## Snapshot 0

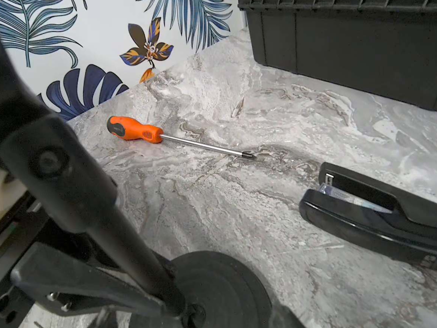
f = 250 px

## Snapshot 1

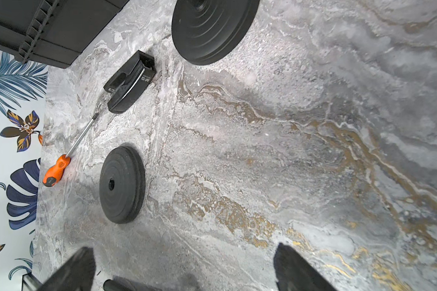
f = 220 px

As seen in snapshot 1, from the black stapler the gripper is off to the right.
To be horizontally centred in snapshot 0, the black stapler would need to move left.
